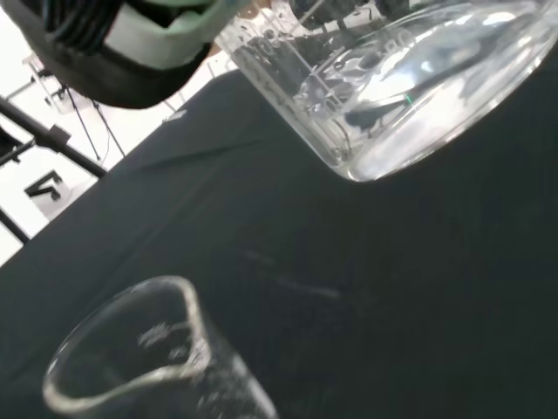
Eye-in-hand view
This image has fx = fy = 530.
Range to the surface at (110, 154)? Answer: Somewhere near 2.609 m.
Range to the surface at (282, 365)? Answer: Somewhere near 0.308 m.
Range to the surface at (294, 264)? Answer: Somewhere near 0.386 m.
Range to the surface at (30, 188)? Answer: Somewhere near 2.553 m.
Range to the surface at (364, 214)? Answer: Somewhere near 0.398 m.
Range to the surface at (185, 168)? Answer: Somewhere near 0.651 m.
